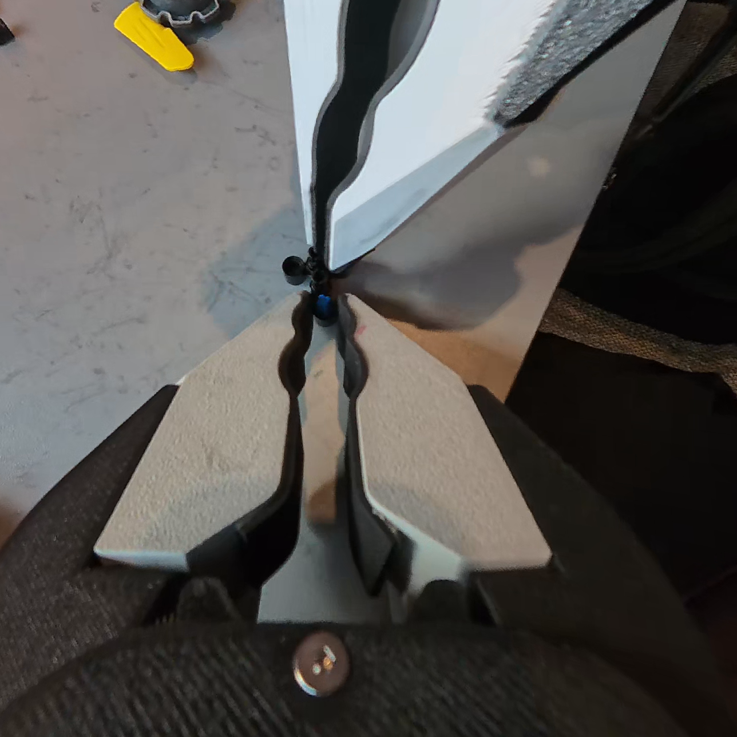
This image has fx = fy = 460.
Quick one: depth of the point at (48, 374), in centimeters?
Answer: Roughly 14.4 centimeters
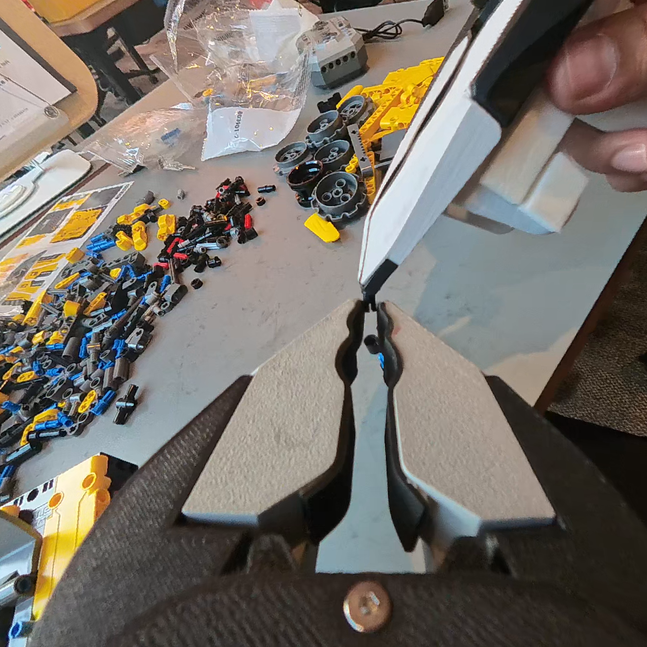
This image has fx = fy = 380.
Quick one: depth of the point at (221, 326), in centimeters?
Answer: Roughly 25.9 centimeters
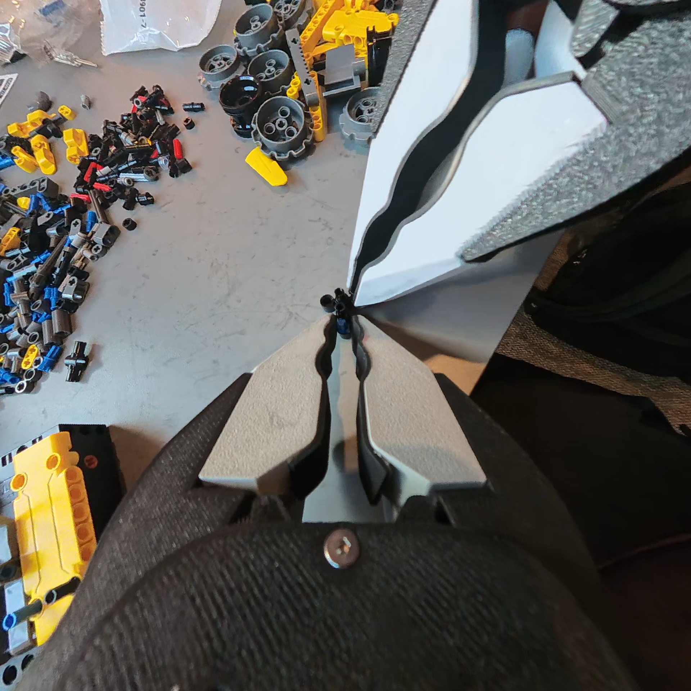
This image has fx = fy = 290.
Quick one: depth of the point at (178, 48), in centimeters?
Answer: Roughly 23.8 centimeters
